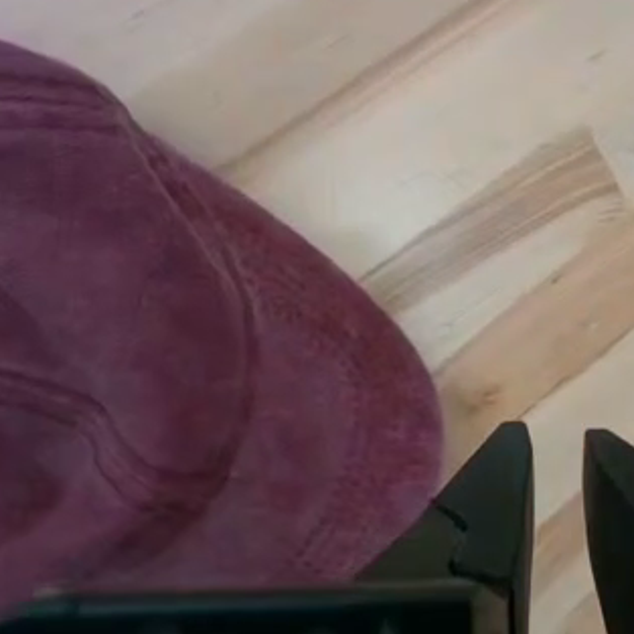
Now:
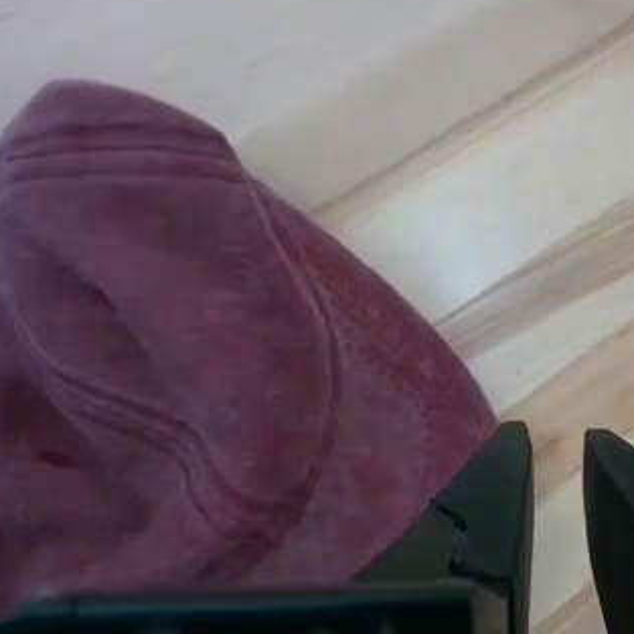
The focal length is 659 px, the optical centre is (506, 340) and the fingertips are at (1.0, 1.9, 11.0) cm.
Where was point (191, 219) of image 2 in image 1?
[68, 177]
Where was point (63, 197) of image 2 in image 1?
out of view
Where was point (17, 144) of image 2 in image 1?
out of view
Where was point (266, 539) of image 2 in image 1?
[189, 509]
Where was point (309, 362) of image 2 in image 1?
[218, 323]
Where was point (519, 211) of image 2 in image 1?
[441, 157]
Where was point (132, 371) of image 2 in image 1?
[20, 342]
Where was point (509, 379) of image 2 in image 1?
[441, 333]
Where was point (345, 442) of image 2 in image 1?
[265, 404]
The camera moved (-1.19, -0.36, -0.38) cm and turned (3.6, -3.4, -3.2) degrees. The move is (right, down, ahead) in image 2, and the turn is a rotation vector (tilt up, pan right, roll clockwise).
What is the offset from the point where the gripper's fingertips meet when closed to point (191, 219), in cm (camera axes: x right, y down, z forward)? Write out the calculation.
Same point in image 1: (68, 177)
Lens distortion: small
Without the rotation = (68, 177) rotated by (-3.6, 3.4, 3.2) degrees = (136, 203)
Parallax in x = 136 - 191 = -55 px
Pixels from centre = 136 - 506 = -370 px
Depth = (focal length * move right - pixels from centre * move ahead) / parallax = (659 * (-1.19) - (-370) * (-0.38)) / (-55) = (-784.21 - 140.6) / (-55) = -924.81 / (-55) = 16.8 cm
Right of the camera = (x - centre x) * depth / focal length = (191 - 506) * 16.8 / 659 = -8.0 cm
Down from the camera = (y - centre y) * depth / focal length = (219 - 340) * 16.8 / 659 = -3.1 cm
Offset = (right, down, depth) - fingertips = (-8.0, -3.1, 16.8) - (1.0, 1.9, 11.0) = (-9.0, -5.0, 5.8) cm
Would the fingertips close on that exact spot? no
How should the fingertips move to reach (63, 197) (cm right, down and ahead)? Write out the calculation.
Same point in image 1: out of view, so can't triangulate
Depth ~ 15.6 cm
Right of the camera = (x - centre x) * depth / focal length = (63 - 506) * 15.6 / 659 = -10.5 cm
Down from the camera = (y - centre y) * depth / focal length = (197 - 340) * 15.6 / 659 = -3.4 cm
Offset = (right, down, depth) - fingertips = (-10.5, -3.4, 15.6) - (1.0, 1.9, 11.0) = (-11.5, -5.3, 4.6) cm
Would the fingertips close on that exact spot? no
